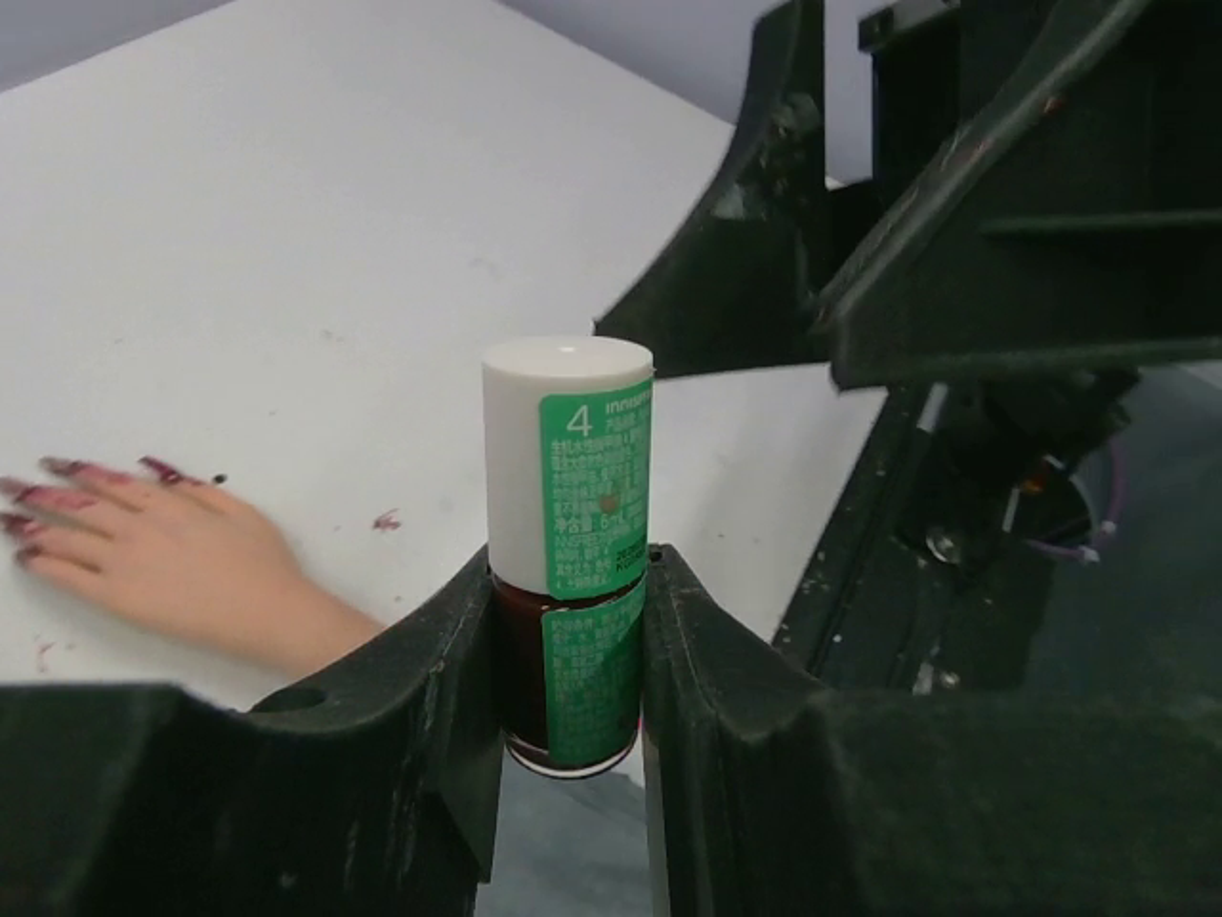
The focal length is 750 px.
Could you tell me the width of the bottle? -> Approx. 22 mm
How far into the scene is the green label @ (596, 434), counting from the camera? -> Approx. 95 mm
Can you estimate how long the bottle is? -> Approx. 66 mm
